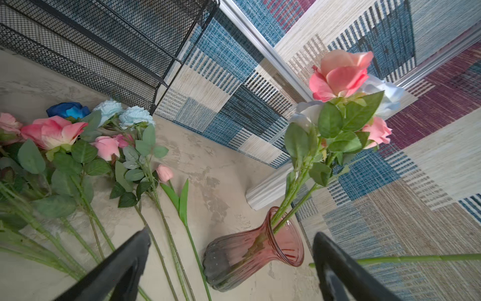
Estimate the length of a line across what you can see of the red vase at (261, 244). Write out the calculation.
True span: about 22.4 cm
Edge pixels: (203, 264), (298, 232)
Span in the image = sqrt((298 - 203)^2 + (264 - 232)^2) = 100 px
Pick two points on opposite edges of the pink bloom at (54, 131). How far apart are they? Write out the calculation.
True span: about 5.4 cm
Edge pixels: (52, 116), (57, 146)
Span in the image = sqrt((57 - 52)^2 + (146 - 116)^2) = 30 px
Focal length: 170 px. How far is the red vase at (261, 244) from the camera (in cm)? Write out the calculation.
Depth = focal length * true span / span in the image = 170 * 22.4 / 100 = 38.1 cm
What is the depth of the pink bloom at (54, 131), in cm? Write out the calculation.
Depth = focal length * true span / span in the image = 170 * 5.4 / 30 = 30.6 cm
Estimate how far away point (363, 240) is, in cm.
66.1
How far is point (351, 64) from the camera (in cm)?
20.5
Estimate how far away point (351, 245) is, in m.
0.684
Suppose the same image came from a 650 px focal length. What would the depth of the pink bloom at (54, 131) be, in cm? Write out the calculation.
Depth = focal length * true span / span in the image = 650 * 5.4 / 30 = 117.0 cm
